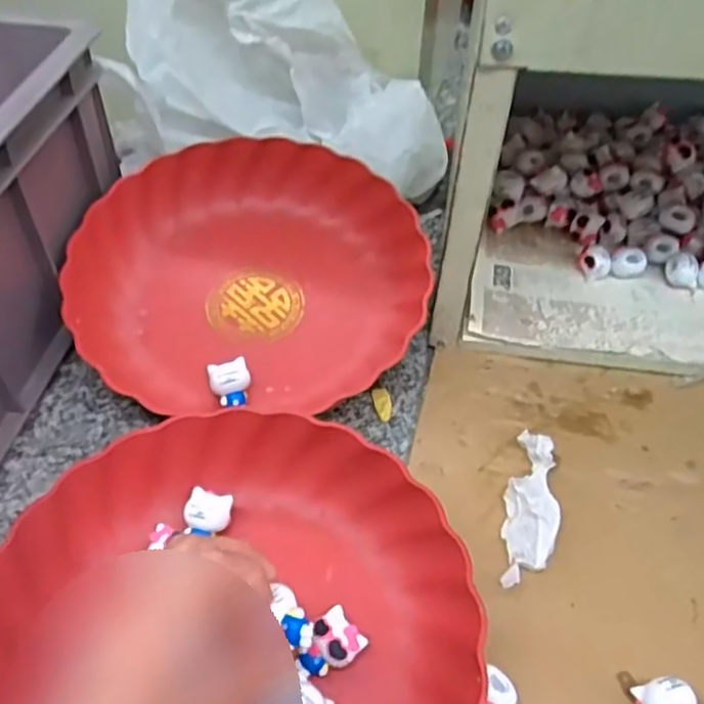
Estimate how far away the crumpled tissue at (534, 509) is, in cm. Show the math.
Edge pixels: (526, 429), (513, 586)
Physical span ≈ 9.1 cm
Span in pixels = sqrt((526 - 513)^2 + (586 - 429)^2) = 158 px
Focal length ≈ 720 px
Distance from the camera = focal length * physical span / span in pixels = 720 * 9.1 / 158 = 41.5 cm
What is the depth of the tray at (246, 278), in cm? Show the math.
Edge pixels: (59, 276), (433, 276)
Physical span ≈ 26.7 cm
Span in pixels = 433 - 59 = 374 px
Distance from the camera = focal length * physical span / span in pixels = 720 * 26.7 / 374 = 51.4 cm
